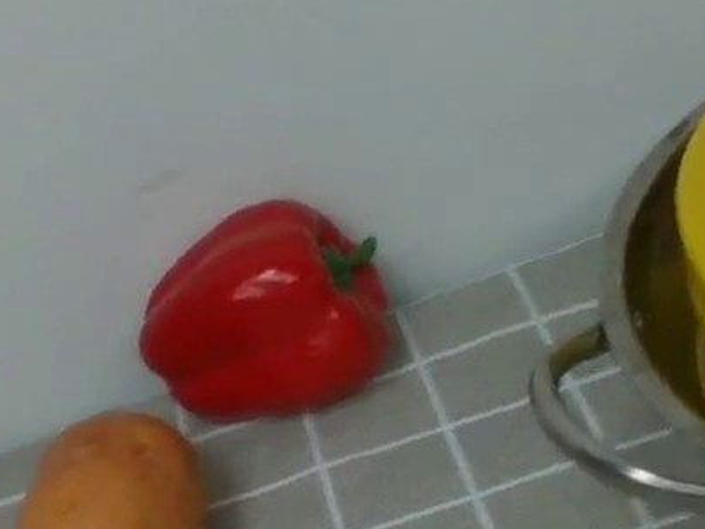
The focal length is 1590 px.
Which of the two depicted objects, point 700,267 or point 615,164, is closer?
point 700,267

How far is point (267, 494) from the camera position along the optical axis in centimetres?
55.3

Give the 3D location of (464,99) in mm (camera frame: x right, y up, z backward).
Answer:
(41, 60, -588)

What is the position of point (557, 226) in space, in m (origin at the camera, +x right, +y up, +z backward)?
(0.080, 0.015, -0.629)

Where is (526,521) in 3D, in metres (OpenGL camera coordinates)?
(0.056, -0.082, -0.509)

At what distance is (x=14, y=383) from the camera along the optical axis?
60.6cm

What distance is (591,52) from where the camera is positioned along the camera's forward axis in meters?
0.591

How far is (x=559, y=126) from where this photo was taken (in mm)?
604

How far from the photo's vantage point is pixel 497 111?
0.594 meters

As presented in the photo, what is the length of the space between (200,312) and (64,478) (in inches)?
3.36

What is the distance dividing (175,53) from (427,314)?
14.2 centimetres

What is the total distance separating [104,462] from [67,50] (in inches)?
5.58

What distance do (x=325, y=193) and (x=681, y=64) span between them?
14.1cm

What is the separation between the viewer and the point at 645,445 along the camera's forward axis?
0.523 meters

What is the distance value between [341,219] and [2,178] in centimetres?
12.8

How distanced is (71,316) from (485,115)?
0.565ft

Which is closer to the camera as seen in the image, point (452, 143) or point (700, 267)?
point (700, 267)

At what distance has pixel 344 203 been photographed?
0.599 meters

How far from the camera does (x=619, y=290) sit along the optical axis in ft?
1.563

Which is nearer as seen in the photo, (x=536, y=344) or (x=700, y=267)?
(x=700, y=267)

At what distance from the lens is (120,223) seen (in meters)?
0.580
